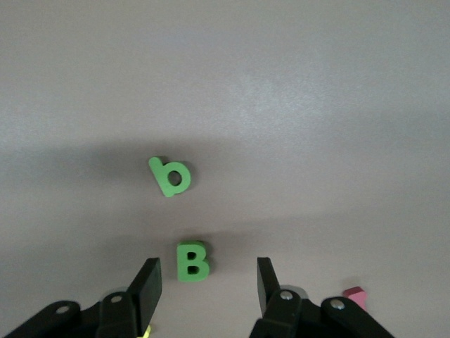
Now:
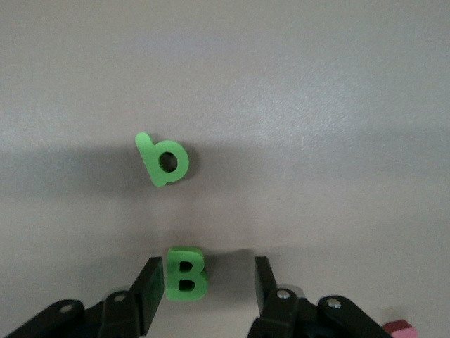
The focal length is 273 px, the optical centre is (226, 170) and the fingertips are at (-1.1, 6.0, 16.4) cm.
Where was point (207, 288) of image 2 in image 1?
[208, 271]
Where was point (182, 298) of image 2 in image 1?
[189, 279]
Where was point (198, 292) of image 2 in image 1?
[202, 274]
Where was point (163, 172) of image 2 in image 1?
[171, 186]
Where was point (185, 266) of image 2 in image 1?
[191, 255]
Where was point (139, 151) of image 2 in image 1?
[151, 169]
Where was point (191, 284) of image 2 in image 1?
[196, 269]
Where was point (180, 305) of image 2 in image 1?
[188, 285]
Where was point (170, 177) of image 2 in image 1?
[177, 189]
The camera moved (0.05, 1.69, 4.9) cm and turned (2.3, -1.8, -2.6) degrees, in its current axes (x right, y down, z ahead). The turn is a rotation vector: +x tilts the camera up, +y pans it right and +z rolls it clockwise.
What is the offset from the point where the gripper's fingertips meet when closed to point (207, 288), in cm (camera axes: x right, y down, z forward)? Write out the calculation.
Match in image 1: (208, 271)
Lens distortion: small
Corrected for the turn = (208, 271) rotated by (-2.3, 1.8, 2.6) degrees = (212, 283)
Parallax in x = 212 - 207 = 5 px, too small to triangulate
Estimated depth ≈ 16.2 cm
Right of the camera = (x - centre x) * depth / focal length = (207 - 226) * 16.2 / 273 = -1.1 cm
Down from the camera = (y - centre y) * depth / focal length = (288 - 170) * 16.2 / 273 = 7.0 cm
From the fingertips = (right, down, depth) - fingertips = (-1.1, 7.0, 16.2) - (-1.1, 6.0, 16.4) = (0.0, 1.0, -0.2) cm
Between the fingers? maybe
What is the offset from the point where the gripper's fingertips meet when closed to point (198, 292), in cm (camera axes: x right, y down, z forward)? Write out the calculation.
Match in image 1: (202, 274)
Lens distortion: small
Corrected for the turn = (202, 274) rotated by (-2.3, 1.8, 2.6) degrees = (205, 285)
Parallax in x = 205 - 198 = 7 px, too small to triangulate
Estimated depth ≈ 16.2 cm
Right of the camera = (x - centre x) * depth / focal length = (198 - 226) * 16.2 / 273 = -1.7 cm
Down from the camera = (y - centre y) * depth / focal length = (292 - 170) * 16.2 / 273 = 7.2 cm
From the fingertips = (right, down, depth) - fingertips = (-1.7, 7.2, 16.2) - (-1.1, 6.0, 16.4) = (-0.6, 1.2, -0.2) cm
Between the fingers? maybe
